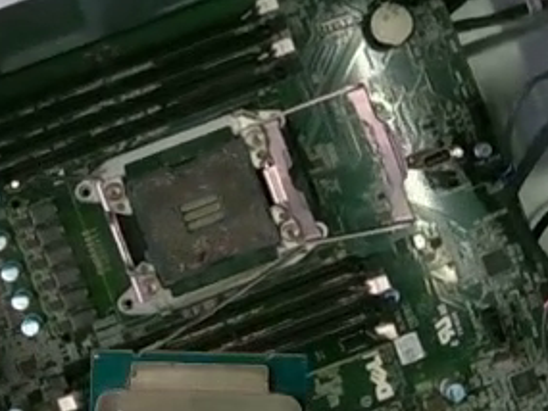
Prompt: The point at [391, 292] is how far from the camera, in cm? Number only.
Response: 36.6

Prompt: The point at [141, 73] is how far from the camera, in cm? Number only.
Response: 34.7

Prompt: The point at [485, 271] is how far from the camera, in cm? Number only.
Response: 38.2

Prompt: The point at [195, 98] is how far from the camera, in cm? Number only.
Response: 35.2

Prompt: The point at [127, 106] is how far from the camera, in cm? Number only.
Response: 34.7

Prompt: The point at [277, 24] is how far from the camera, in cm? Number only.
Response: 34.4

